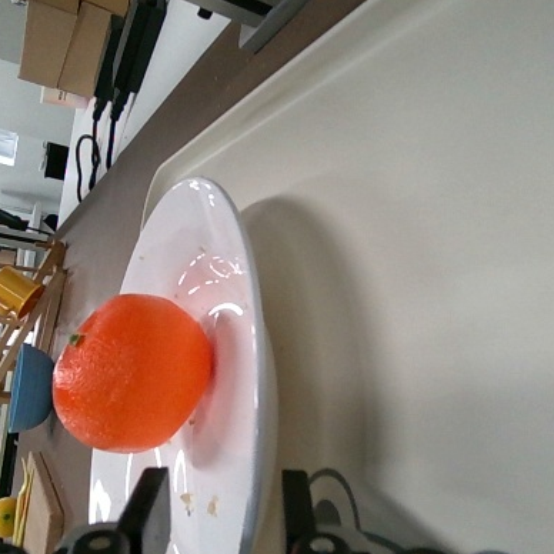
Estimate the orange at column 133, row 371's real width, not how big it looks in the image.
Maybe 6.0 centimeters.

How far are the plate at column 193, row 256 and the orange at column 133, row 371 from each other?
Estimated: 6.8 centimeters.

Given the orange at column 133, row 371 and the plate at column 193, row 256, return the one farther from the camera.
It would be the plate.

